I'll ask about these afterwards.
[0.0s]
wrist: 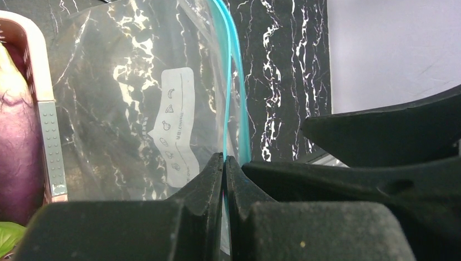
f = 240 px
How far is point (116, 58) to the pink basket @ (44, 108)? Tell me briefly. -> roughly 13.2 centimeters
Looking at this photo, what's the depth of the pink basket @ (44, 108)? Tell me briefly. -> Around 18.7 centimeters.
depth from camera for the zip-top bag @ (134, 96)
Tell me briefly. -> The zip-top bag @ (134, 96) sits about 31.4 centimeters away.
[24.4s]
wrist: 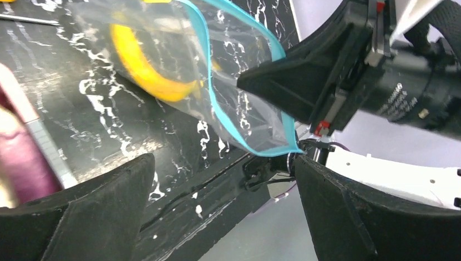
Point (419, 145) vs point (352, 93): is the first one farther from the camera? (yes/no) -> yes
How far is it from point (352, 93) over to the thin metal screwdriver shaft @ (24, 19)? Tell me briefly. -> Estimated: 37.6 centimeters.
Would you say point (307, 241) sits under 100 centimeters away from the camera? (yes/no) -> yes
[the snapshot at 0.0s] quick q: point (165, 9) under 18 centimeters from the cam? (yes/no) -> no
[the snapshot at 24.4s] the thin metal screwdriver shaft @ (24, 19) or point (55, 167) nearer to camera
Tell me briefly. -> point (55, 167)
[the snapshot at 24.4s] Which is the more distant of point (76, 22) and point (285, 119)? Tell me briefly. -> Point (76, 22) is the more distant one.
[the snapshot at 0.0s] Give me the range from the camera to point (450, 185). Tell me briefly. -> Roughly 6.4 centimeters.
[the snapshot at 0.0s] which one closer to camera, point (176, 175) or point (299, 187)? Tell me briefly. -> Point (299, 187) is nearer.
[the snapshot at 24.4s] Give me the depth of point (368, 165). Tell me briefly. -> The depth is 41.7 centimeters.
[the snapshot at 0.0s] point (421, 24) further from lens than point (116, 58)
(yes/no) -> yes
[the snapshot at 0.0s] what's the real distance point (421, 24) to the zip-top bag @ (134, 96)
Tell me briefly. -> Looks like 61.4 centimeters.
